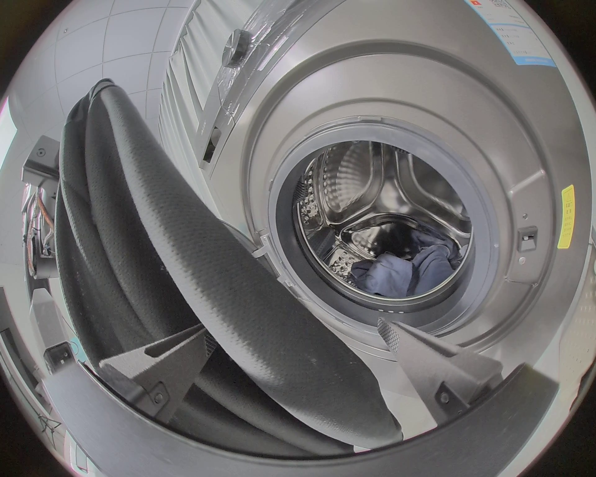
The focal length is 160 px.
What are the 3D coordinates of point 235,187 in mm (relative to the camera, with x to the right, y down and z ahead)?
(-127, -101, 303)

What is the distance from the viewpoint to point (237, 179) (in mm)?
284

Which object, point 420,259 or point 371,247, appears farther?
point 371,247

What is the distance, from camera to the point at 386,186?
374mm

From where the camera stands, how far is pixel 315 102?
137 millimetres

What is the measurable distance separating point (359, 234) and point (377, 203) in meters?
0.154

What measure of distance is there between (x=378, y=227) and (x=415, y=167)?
24.5 cm

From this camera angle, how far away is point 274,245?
0.317m

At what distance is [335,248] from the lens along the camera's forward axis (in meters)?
0.570

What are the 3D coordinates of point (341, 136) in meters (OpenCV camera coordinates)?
(0.042, -0.097, 0.136)

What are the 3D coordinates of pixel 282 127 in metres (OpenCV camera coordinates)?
(-0.021, -0.139, 0.179)

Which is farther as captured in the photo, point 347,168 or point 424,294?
point 347,168

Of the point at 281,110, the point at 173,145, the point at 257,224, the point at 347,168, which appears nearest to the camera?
the point at 281,110

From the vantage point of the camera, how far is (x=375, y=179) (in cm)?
38.6

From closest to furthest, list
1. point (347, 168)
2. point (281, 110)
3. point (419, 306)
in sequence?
1. point (281, 110)
2. point (419, 306)
3. point (347, 168)

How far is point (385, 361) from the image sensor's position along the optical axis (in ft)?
0.811

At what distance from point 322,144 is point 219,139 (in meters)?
0.216

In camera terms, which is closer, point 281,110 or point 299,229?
point 281,110

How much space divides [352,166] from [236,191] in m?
0.318

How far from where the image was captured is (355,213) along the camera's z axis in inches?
19.25

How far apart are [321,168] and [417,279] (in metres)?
0.414

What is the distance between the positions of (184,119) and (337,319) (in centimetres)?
178.6

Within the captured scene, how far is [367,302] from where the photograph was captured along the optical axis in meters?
0.305
